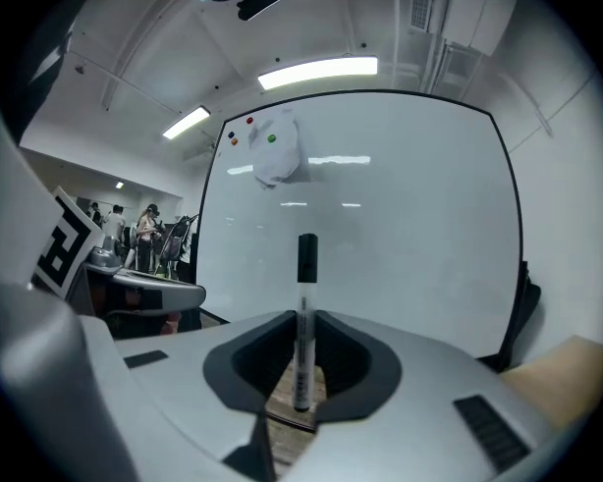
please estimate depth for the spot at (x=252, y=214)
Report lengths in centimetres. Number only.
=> 46.8
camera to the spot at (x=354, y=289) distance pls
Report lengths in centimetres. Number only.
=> 35.6
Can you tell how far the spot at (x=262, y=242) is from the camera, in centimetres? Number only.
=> 44.9
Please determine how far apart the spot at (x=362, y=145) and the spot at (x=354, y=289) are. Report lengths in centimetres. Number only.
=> 40.2
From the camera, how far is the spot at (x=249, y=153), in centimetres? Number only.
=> 49.0
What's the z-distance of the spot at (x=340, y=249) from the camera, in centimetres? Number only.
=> 37.4
